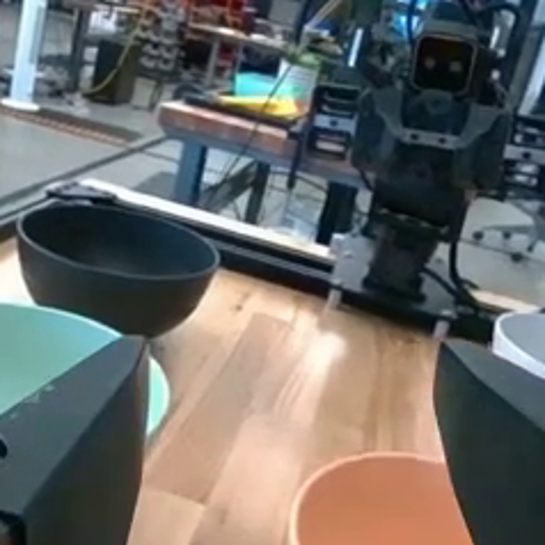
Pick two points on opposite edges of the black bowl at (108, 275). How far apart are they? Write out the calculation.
True span ≈ 14.9 cm
Edge pixels: (20, 233), (203, 297)
Span in pixels = √((203 - 20)² + (297 - 233)²) = 194 px
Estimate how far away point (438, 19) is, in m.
0.57
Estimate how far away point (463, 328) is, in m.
0.74
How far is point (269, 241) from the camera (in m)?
0.84
